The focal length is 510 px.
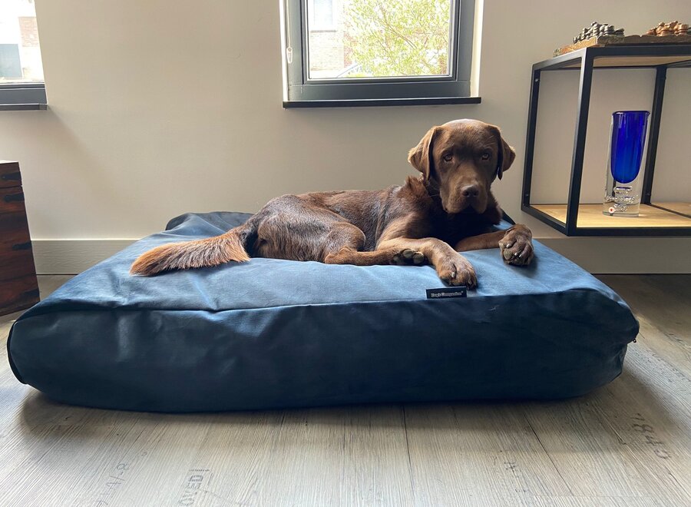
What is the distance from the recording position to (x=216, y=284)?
163 cm

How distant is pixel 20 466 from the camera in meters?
1.29

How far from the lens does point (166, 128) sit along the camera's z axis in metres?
2.77

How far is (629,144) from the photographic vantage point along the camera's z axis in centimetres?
233

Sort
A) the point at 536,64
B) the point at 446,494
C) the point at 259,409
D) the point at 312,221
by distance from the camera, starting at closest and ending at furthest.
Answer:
the point at 446,494, the point at 259,409, the point at 312,221, the point at 536,64

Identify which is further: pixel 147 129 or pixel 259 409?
pixel 147 129

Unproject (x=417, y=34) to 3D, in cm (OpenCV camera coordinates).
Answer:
(40, -121, 280)

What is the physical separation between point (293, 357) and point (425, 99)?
1711 mm

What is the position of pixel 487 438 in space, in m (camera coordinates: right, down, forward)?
(0.38, 0.50, 1.37)

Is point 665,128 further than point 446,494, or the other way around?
point 665,128

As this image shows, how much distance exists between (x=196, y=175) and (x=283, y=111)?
0.61 metres

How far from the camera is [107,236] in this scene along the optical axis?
294cm

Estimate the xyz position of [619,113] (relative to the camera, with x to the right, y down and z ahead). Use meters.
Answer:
(1.26, -0.64, 2.33)

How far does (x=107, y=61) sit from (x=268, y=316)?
6.61ft

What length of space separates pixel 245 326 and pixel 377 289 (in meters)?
0.40

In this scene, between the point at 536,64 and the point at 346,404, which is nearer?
the point at 346,404

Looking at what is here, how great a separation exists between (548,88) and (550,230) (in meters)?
0.75

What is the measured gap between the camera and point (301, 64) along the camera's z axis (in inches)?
110

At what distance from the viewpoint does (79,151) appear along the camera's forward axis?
2.82 metres

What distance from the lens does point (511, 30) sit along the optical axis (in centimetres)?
259

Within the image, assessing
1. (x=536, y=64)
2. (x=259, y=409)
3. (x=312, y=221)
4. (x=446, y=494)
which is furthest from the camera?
(x=536, y=64)

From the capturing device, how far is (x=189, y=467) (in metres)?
1.28

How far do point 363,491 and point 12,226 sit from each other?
6.65 ft
